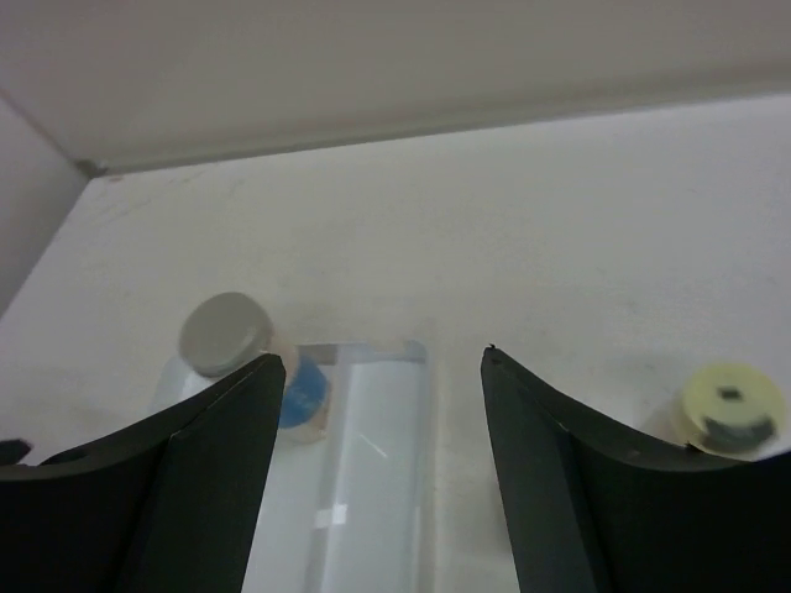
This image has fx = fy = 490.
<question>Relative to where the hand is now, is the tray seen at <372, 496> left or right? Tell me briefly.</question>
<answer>Should be left.</answer>
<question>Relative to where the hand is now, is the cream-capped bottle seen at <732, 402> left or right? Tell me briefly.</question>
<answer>Should be right.</answer>
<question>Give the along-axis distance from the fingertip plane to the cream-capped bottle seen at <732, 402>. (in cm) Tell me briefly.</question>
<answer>Approx. 3.8 cm.</answer>
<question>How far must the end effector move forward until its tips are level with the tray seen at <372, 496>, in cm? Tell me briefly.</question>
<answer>4.6 cm or so.</answer>
